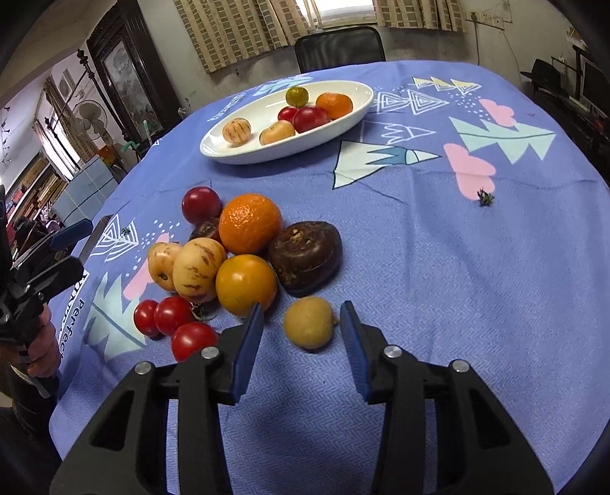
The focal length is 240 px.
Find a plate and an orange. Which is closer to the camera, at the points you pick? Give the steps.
Plate: pixel (261, 112), depth ≈ 36.6 cm
Orange: pixel (251, 219), depth ≈ 14.8 cm
Depths: 14.8 < 36.6
Answer: orange
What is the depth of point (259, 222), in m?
0.15
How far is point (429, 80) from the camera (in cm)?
30.6
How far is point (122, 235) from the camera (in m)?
0.28
